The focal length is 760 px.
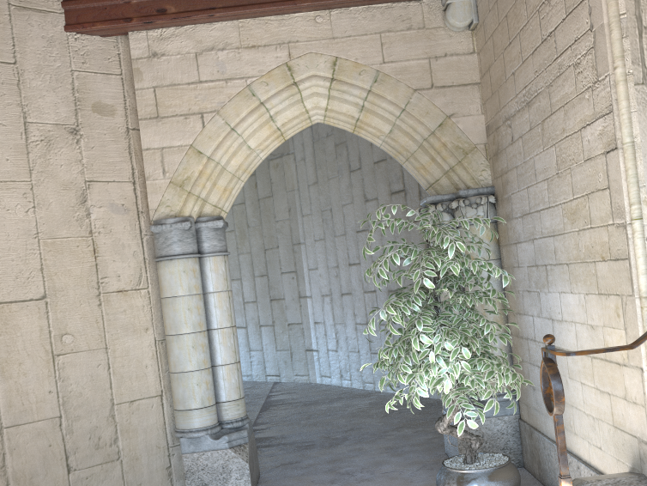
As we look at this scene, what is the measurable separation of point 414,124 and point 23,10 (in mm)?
2387

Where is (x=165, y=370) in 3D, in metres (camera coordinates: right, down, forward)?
(-1.01, 0.81, 4.80)

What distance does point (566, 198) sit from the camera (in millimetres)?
3383

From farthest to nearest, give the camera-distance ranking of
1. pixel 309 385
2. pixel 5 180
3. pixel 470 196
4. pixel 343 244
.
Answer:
pixel 309 385 → pixel 343 244 → pixel 470 196 → pixel 5 180

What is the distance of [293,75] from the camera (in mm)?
4757

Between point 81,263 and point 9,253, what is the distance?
1.38ft

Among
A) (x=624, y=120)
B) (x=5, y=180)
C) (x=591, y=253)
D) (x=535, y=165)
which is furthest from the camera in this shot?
(x=5, y=180)

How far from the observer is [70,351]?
14.5 ft

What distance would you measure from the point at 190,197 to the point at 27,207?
3.08 ft

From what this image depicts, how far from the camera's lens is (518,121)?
4012mm

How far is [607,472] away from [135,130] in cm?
338

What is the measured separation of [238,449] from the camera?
4.62 metres

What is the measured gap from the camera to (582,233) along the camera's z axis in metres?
3.23

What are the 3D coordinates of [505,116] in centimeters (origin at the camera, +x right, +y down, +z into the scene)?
(101, -70, 425)

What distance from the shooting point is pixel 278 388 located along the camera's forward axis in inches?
373

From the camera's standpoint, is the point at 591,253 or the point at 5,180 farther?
the point at 5,180

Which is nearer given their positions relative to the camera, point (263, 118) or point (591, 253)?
point (591, 253)

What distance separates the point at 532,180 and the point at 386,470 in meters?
2.16

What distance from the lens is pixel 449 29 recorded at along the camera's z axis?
478 cm

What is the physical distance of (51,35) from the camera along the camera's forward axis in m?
4.58

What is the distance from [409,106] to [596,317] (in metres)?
2.06

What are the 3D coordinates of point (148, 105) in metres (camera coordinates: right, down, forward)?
(-1.08, -0.85, 4.74)

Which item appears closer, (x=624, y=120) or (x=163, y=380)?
(x=624, y=120)
